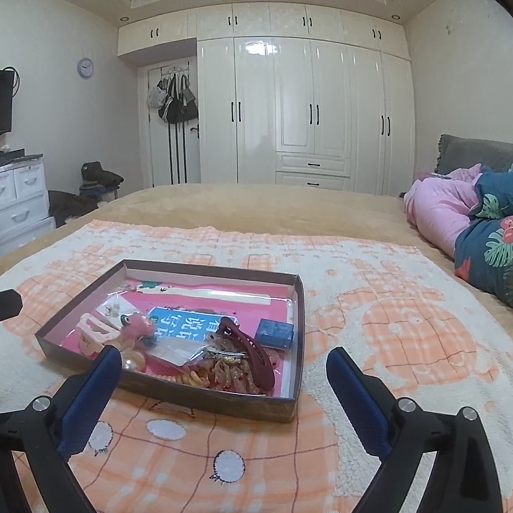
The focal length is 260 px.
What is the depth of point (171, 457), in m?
0.171
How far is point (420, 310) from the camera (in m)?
0.331
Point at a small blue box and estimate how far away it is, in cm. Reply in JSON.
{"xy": [274, 332], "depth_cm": 27.9}
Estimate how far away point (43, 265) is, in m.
0.504
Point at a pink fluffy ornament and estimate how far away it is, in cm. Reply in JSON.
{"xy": [138, 326], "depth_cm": 26.6}
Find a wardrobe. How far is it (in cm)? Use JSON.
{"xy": [311, 110], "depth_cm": 209.7}
